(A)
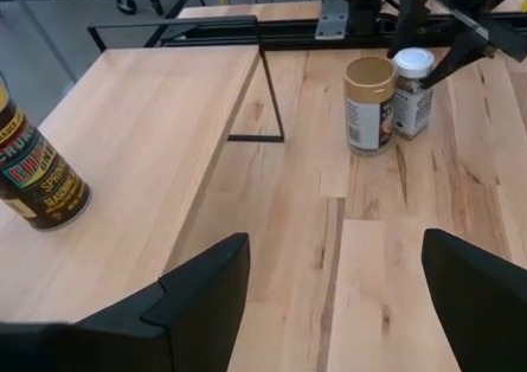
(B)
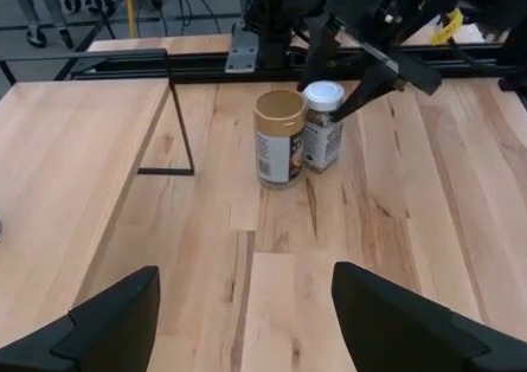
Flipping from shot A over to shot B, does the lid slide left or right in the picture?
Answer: left
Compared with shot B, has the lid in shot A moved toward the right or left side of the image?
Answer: right
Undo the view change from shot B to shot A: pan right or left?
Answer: right
